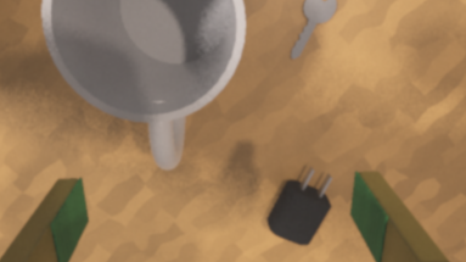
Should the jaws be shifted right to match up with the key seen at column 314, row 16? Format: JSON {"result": true}
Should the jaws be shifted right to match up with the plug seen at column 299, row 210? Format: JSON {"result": true}
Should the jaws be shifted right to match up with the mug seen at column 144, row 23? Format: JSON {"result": false}
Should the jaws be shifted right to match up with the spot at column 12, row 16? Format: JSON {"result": false}
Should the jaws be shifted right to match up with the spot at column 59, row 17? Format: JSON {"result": false}
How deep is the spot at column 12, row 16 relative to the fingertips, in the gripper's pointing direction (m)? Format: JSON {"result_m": 0.135}
